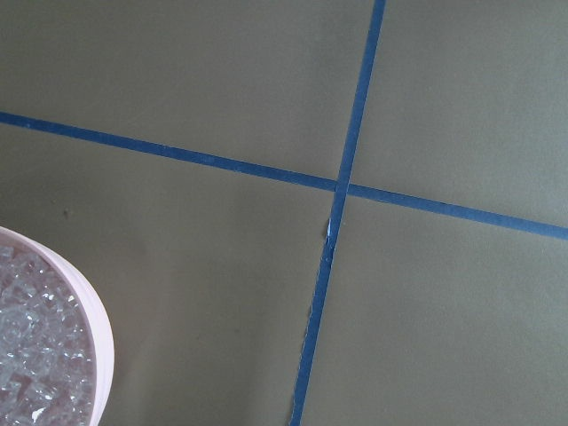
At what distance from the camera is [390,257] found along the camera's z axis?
1.164ft

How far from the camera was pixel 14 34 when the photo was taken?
385 mm

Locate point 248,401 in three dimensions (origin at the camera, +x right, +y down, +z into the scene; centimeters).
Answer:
(-3.0, 15.9, 34.2)

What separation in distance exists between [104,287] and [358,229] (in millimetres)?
227

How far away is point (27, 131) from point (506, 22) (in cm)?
45.1

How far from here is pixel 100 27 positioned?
1.261 ft

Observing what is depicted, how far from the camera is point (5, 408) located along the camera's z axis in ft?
0.980

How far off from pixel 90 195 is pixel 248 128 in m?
0.154

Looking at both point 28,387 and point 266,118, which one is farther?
point 266,118

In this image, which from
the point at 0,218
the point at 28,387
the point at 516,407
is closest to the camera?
the point at 28,387

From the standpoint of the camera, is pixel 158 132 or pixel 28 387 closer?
pixel 28 387

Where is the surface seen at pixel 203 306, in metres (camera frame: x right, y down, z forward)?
(-0.070, 0.082, 0.352)

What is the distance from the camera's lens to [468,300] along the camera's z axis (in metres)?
0.350

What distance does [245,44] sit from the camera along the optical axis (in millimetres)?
380

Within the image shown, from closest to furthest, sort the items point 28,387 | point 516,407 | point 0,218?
1. point 28,387
2. point 516,407
3. point 0,218

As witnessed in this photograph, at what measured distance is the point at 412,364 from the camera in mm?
344

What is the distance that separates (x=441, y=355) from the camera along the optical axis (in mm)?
345

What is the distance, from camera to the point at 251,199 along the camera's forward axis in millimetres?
363

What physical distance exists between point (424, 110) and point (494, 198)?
0.325ft

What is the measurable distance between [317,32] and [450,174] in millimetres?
178

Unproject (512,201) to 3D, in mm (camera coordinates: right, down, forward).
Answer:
(199, -9, 359)

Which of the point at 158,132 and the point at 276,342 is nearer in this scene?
the point at 276,342

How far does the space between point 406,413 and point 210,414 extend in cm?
16.2
